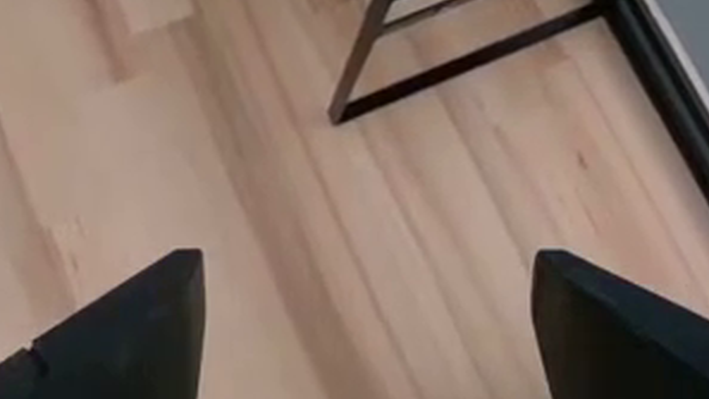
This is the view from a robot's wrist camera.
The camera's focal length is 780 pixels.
range to the spot at pixel (414, 247) ... 47.7 cm.
the spot at pixel (621, 82) depth value ... 52.0 cm.
distance from the spot at pixel (414, 247) to the spot at pixel (621, 82) ... 18.2 cm.
the spot at pixel (99, 82) distance from lens ... 46.2 cm.
line length the spot at pixel (461, 371) to the spot at pixel (99, 82) ... 27.8 cm.
the spot at pixel (115, 29) distance from viewpoint ... 47.0 cm.
the spot at pixel (294, 273) distance from viewpoint ... 46.2 cm.
the spot at pixel (631, 204) / the spot at pixel (294, 273) distance ... 21.9 cm.
